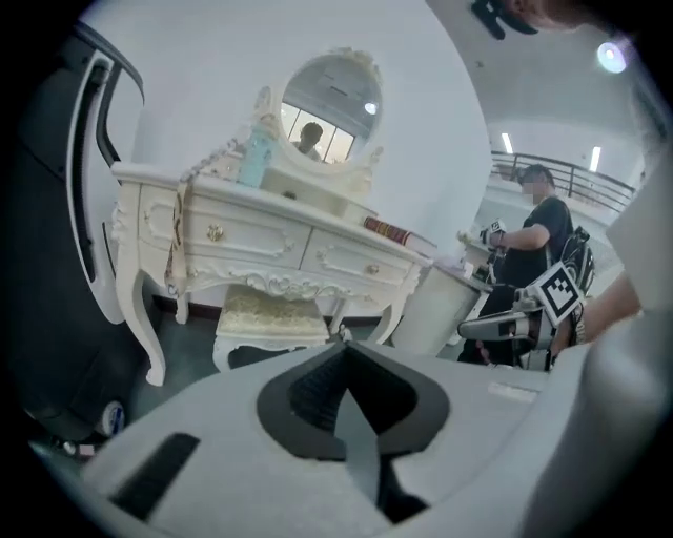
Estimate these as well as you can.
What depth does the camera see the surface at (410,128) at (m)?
0.704 m
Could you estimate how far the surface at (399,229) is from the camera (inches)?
20.6 in
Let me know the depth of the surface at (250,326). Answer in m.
0.408 m
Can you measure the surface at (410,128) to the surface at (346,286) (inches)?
38.3 in
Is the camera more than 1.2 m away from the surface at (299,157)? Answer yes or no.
no
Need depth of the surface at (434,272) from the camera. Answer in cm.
102.0 cm
